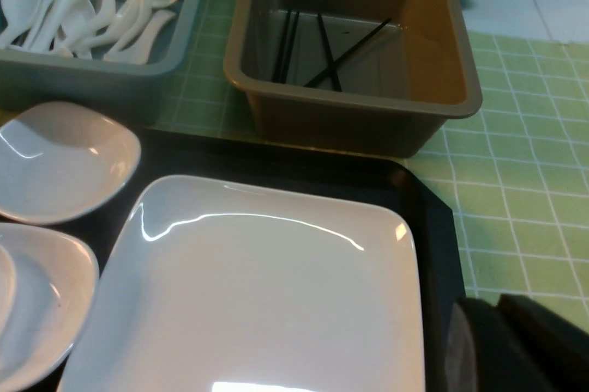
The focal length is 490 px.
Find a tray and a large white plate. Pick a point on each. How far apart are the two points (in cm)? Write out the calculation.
Tray: at (365, 180), depth ≈ 47.7 cm
Large white plate: at (259, 295), depth ≈ 39.0 cm
Offset in the image plane ≈ 13.4 cm
Depth offset = 47.7 - 39.0 = 8.7 cm
Distance = sqrt(offset in the image plane^2 + depth offset^2) = sqrt(13.4^2 + 8.7^2) = 16.0 cm
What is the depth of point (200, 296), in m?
0.387
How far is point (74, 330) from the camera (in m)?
0.344
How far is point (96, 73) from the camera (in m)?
0.414
